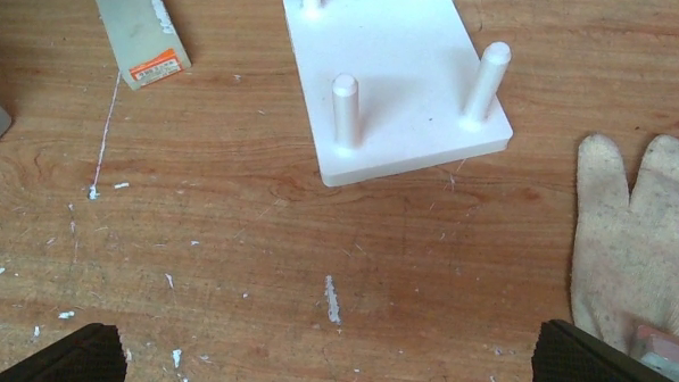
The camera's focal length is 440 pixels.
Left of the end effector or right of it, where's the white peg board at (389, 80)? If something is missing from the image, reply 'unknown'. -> Right
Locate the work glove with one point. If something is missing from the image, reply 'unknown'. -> (635, 239)
